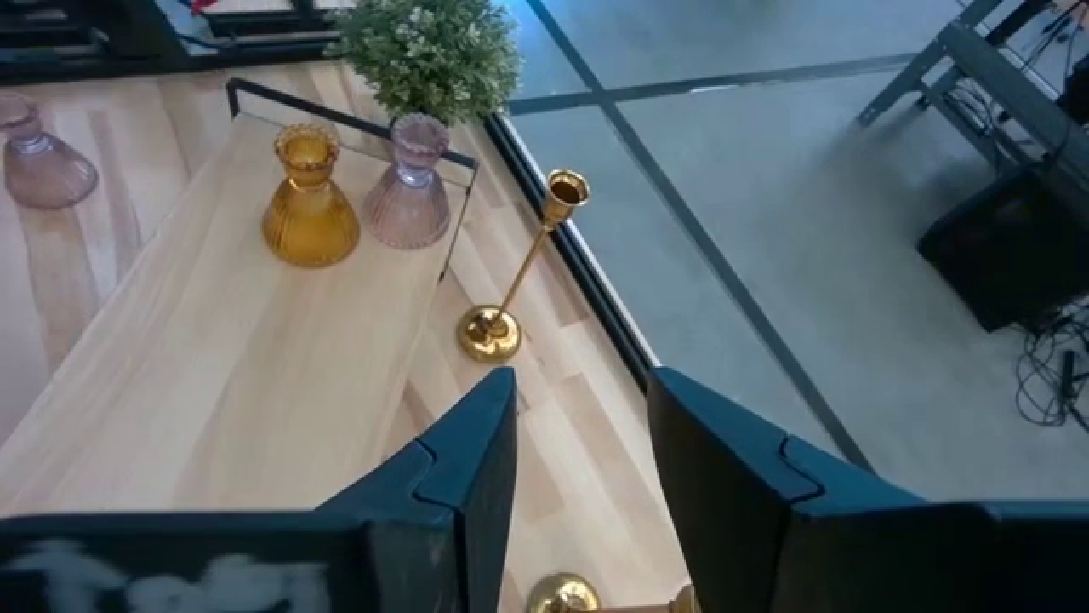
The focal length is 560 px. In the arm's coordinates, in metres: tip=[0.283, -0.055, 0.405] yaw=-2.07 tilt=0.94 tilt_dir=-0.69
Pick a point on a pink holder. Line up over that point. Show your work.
Pink holder: at (410, 181)
Going straight down, the gripper lands at: (448, 565)
Offset right in the picture ≈ -0.055 m
Offset up in the picture ≈ 0.248 m
Picture right, in the arm's axes = (cos(yaw), sin(yaw)) = (cos(-2.07), sin(-2.07)) = (-0.479, -0.878)
Picture up, in the arm's axes = (-sin(yaw), cos(yaw)) = (0.878, -0.479)
Move = offset right × picture right + offset up × picture up = -0.055 × (-0.479, -0.878) + 0.248 × (0.878, -0.479) = (0.244, -0.071) m
Target = tip + move = (0.283, -0.055) + (0.244, -0.071) = (0.527, -0.126) m
Length of the move = √(0.244² + (-0.071)²) = 0.254 m
Lined up already (within 0.02 m)? 0.254 ≥ 0.02, so no
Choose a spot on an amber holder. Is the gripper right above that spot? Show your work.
Amber holder: at (308, 201)
Going straight down, the gripper lands at: (448, 565)
Offset right in the picture ≈ -0.119 m
Offset up in the picture ≈ 0.216 m
Picture right, in the arm's axes = (cos(yaw), sin(yaw)) = (cos(-2.07), sin(-2.07)) = (-0.479, -0.878)
Picture up, in the arm's axes = (-sin(yaw), cos(yaw)) = (0.878, -0.479)
Move = offset right × picture right + offset up × picture up = -0.119 × (-0.479, -0.878) + 0.216 × (0.878, -0.479) = (0.247, 0.001) m
Target = tip + move = (0.283, -0.055) + (0.247, 0.001) = (0.530, -0.054) m
Length of the move = √(0.247² + 0.001²) = 0.247 m
Lined up (within 0.02 m)? 0.247 ≥ 0.02, so no
